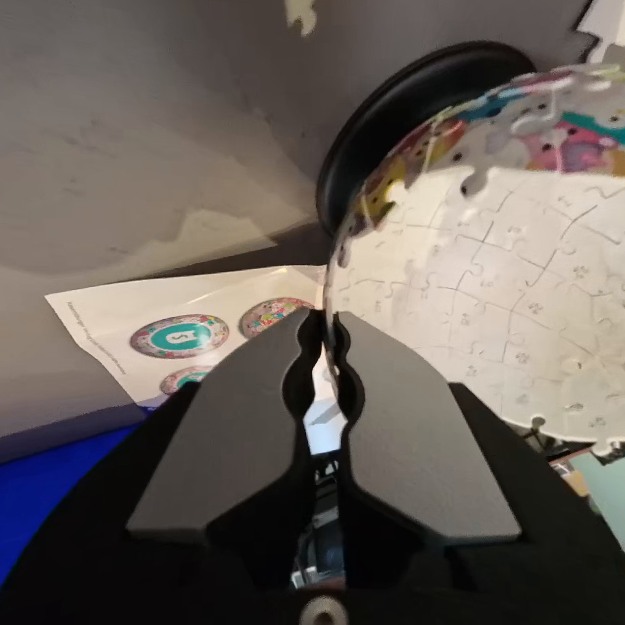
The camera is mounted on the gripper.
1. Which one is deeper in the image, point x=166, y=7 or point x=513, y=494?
point x=166, y=7
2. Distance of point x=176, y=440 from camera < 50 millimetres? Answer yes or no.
no
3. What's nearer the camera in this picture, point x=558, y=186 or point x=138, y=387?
point x=558, y=186
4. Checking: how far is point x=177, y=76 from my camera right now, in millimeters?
approximately 108 millimetres
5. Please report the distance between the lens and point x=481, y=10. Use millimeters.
approximately 118 millimetres
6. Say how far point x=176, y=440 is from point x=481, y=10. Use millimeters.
approximately 138 millimetres
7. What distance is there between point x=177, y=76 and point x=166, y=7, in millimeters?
approximately 14 millimetres
